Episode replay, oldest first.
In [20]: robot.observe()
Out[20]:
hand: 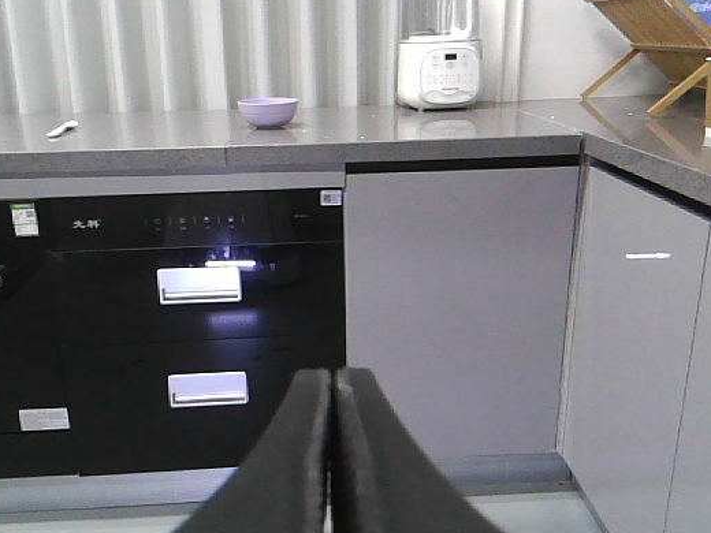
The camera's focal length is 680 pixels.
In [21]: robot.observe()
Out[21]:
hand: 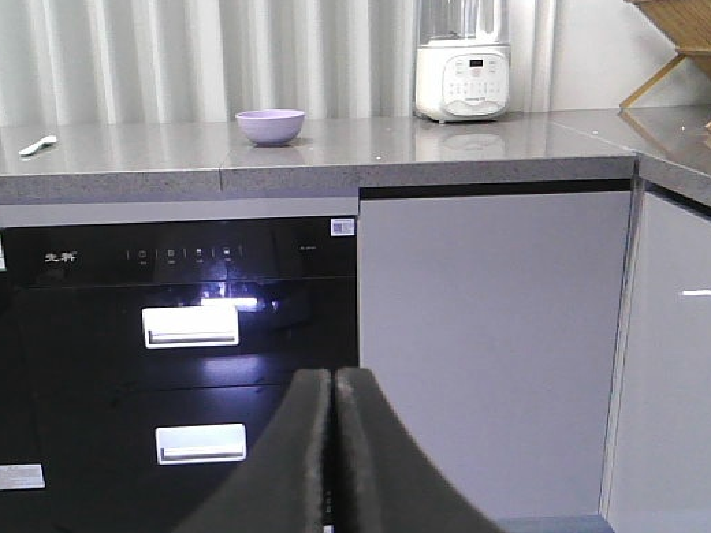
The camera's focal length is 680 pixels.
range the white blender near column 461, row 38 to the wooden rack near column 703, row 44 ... 0.52 metres.
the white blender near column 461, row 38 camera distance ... 1.54 metres.
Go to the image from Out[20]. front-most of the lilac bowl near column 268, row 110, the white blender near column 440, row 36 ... The lilac bowl.
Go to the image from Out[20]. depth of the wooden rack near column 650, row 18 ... 1.58 metres.
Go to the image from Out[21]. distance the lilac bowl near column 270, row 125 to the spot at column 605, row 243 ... 0.64 metres.
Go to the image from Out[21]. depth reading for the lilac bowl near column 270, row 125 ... 1.26 metres.
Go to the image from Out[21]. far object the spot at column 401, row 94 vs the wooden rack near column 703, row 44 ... The spot at column 401, row 94.
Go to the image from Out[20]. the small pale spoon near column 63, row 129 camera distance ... 1.48 metres.
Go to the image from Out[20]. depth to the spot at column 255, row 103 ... 1.44 metres.
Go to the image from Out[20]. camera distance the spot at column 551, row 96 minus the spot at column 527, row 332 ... 0.46 metres.
